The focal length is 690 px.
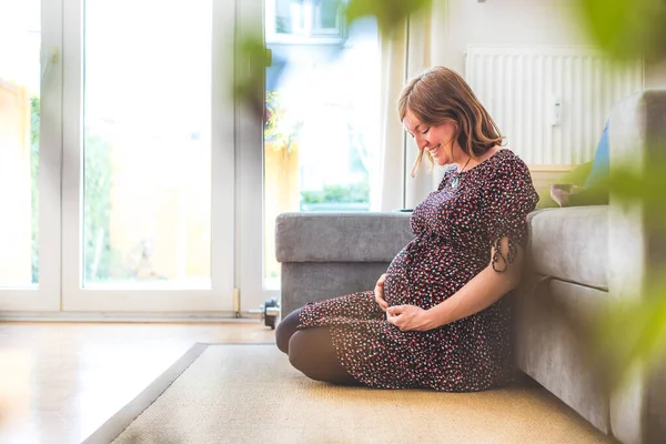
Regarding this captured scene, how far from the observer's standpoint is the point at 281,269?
89.4 inches

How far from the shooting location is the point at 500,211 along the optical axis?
151 cm

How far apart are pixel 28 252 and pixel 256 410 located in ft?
6.53

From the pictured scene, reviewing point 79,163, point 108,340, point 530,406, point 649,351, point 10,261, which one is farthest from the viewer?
point 10,261

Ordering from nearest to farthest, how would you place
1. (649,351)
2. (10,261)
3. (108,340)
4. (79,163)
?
(649,351), (79,163), (108,340), (10,261)

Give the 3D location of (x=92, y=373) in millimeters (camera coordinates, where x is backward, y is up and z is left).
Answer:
(-1917, -422, 669)

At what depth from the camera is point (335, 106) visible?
0.32 m

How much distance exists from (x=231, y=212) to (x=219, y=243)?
0.47 feet

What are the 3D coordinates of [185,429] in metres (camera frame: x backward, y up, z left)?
(-1.33, -0.40, 0.29)

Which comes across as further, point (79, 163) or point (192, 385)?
point (192, 385)

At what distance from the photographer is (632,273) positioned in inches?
14.3

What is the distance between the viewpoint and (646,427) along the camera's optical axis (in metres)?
1.03

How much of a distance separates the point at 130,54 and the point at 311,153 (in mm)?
140

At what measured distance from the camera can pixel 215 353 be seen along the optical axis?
2172 millimetres

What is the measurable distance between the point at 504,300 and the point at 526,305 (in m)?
0.08

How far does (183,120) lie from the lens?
349 mm

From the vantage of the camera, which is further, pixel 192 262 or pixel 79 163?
pixel 192 262

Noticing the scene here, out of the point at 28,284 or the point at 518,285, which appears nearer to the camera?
the point at 518,285

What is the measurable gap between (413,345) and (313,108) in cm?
133

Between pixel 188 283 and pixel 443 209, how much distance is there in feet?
5.74

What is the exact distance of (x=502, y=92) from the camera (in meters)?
2.84

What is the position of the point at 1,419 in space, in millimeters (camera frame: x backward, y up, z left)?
(-1447, -414, 696)

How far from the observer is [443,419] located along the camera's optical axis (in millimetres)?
1400
